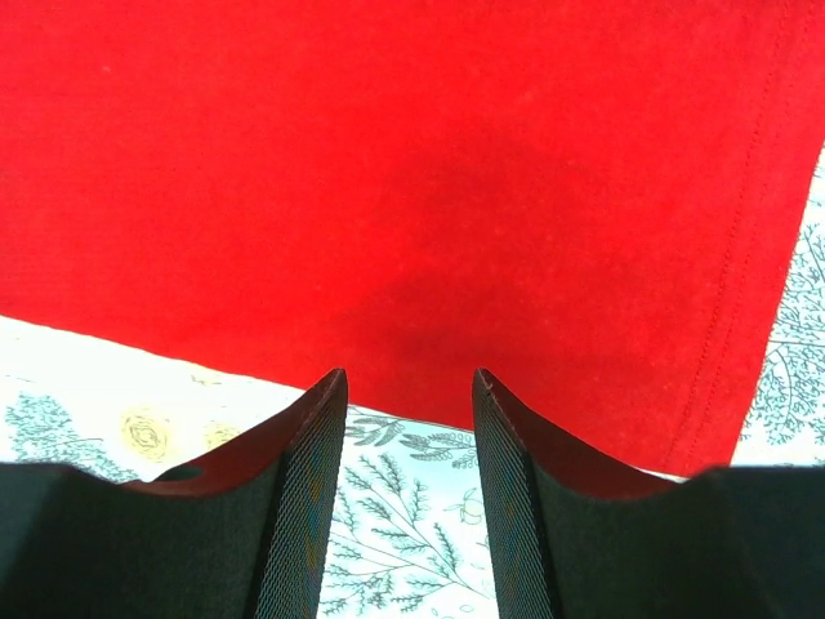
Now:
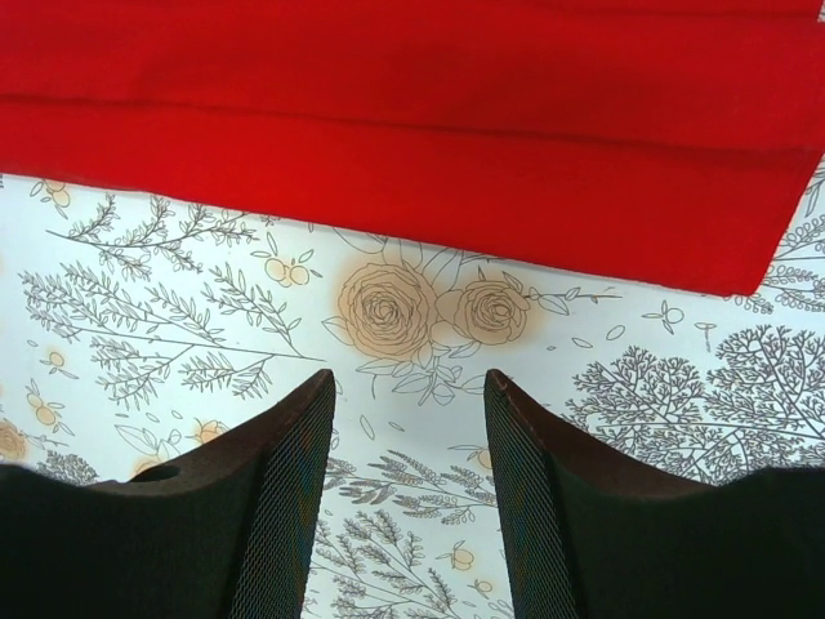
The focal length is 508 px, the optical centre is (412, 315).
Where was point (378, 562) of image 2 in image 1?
[378, 518]
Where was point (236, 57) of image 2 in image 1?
out of view
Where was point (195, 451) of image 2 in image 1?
on the gripper
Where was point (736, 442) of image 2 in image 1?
[777, 362]
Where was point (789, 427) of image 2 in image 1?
out of view
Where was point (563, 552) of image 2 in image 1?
on the gripper
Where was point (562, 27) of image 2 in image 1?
out of view
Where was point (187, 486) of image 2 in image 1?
on the gripper
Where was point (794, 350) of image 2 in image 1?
out of view
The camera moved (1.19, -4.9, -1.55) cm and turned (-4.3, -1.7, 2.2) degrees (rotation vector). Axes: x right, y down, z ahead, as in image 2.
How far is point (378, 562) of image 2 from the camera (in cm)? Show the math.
Match in image 1: (378, 518)
Lens distortion: small
With the camera's turn undone = (378, 518) rotated by (4.3, 1.7, -2.2) degrees = (401, 476)
Shift in y = 476 - 562 = -86 px
Pixels from centre = 476 - 315 = 161 px
Depth = (focal length * move down - pixels from centre * move ahead) / shift = (508 * (-4.9) - 161 * (-1.55)) / (-86) = (-2489.2 - (-249.55)) / (-86) = -2239.65 / (-86) = 26.0 cm
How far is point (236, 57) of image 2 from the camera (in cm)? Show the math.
Match in image 1: out of view, so can't triangulate
Depth by eye: about 17.0 cm
